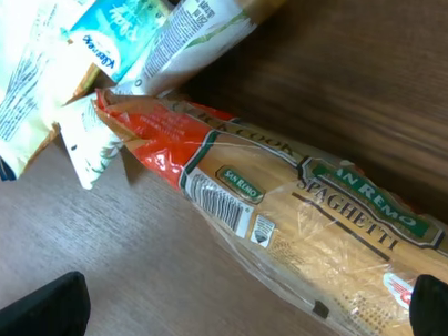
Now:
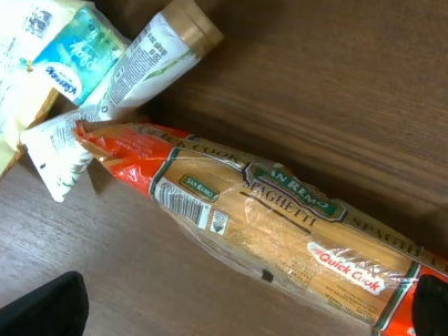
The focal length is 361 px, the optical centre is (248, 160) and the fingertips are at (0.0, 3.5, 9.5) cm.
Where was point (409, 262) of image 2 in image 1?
out of view
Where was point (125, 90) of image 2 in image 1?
[163, 60]
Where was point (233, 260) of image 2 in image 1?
[277, 281]
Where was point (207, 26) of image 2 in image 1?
out of view
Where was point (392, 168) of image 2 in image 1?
out of view
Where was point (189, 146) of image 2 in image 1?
[231, 130]
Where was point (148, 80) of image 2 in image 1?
[190, 48]
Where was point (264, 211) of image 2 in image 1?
[324, 222]
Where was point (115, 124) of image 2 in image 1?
[145, 99]
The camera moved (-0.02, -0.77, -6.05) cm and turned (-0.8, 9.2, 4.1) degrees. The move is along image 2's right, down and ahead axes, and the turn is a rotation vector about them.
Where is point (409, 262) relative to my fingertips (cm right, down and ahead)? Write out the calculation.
In image 1: out of view, so can't triangulate
Depth by eye ≈ 21.2 cm
Right of the camera = (x - centre x) * depth / focal length = (409 - 248) * 21.2 / 361 = 9.5 cm
Down from the camera = (y - centre y) * depth / focal length = (262 - 160) * 21.2 / 361 = 6.0 cm
From the fingertips = (right, down, depth) - fingertips = (9.5, 6.0, 21.2) - (0.0, 3.5, 9.5) = (9.5, 2.5, 11.7) cm
Between the fingers? no
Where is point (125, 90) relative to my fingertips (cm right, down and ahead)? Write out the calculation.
In image 1: (163, 60)
Lens distortion: small
Corrected for the turn = (163, 60) rotated by (0.8, -9.2, -4.1) degrees = (91, 58)
Parallax in x = 91 - 125 = -34 px
Pixels from centre = 91 - 248 = -157 px
Depth = (focal length * move right - pixels from centre * move ahead) / parallax = (361 * (-0.02) - (-157) * (-6.05)) / (-34) = (-7.22 - 949.85) / (-34) = -957.07 / (-34) = 28.1 cm
Right of the camera = (x - centre x) * depth / focal length = (125 - 248) * 28.1 / 361 = -9.6 cm
Down from the camera = (y - centre y) * depth / focal length = (90 - 160) * 28.1 / 361 = -5.4 cm
From the fingertips = (right, down, depth) - fingertips = (-9.6, -5.4, 28.1) - (0.0, 3.5, 9.5) = (-9.6, -8.9, 18.6) cm
Between the fingers? no
